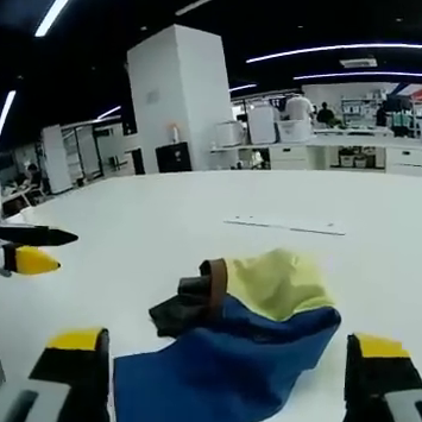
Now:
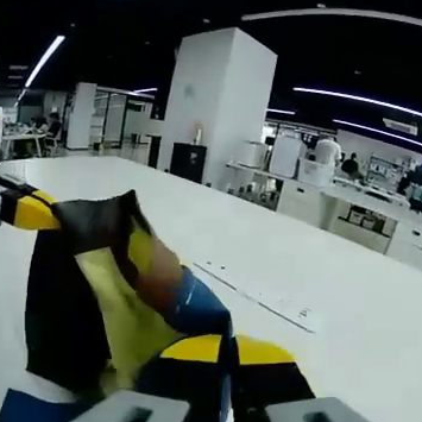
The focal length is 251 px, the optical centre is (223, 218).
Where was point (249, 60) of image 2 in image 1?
[196, 49]
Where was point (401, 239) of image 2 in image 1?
[394, 162]
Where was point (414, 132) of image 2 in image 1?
[373, 64]
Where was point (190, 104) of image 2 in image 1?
[157, 108]
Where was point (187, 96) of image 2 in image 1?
[151, 103]
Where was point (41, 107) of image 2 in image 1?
[14, 166]
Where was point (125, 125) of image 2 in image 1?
[100, 152]
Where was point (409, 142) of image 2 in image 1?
[372, 74]
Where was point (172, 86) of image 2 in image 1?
[134, 98]
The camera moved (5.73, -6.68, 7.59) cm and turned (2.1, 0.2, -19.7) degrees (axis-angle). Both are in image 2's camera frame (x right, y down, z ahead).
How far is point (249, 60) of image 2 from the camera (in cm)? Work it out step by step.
Same point in image 1: (196, 49)
Lens distortion: too large to triangulate
Depth by eye ~ 263.6 cm
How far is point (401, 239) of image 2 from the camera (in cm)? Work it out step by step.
Same point in image 1: (394, 162)
Lens distortion: too large to triangulate
Depth by eye ~ 174.8 cm
